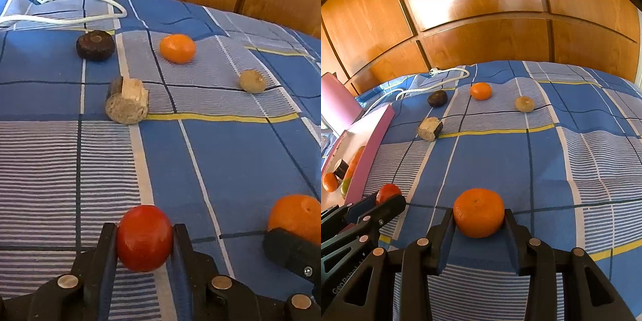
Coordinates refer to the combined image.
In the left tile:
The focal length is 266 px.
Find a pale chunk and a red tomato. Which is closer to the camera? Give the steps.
Pale chunk: at (128, 101), depth ~ 18.2 cm
Red tomato: at (144, 236), depth ~ 10.6 cm
Compare the depths: 10.6 < 18.2
Closer to the camera: red tomato
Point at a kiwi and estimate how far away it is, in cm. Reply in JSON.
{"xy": [252, 81], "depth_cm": 24.4}
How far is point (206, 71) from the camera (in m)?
0.268
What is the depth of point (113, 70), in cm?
24.7
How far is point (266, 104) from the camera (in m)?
0.246
